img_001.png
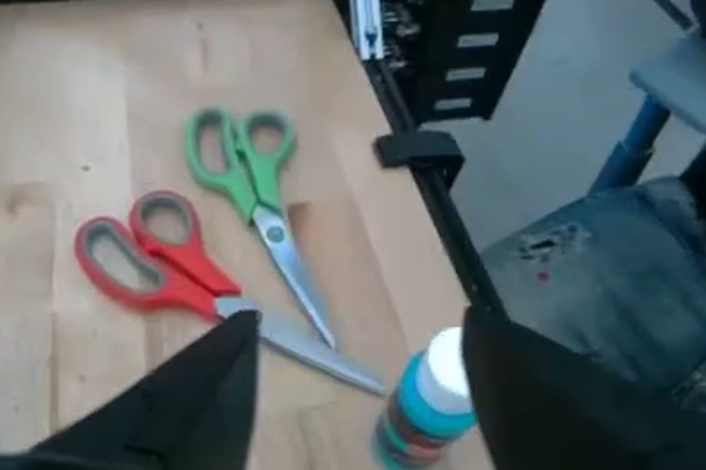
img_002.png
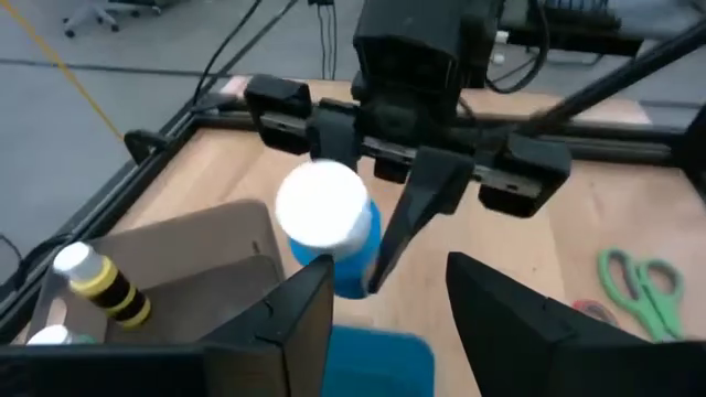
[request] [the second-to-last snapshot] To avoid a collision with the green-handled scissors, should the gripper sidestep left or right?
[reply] Right
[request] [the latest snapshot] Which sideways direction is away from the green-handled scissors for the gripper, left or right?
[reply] Left
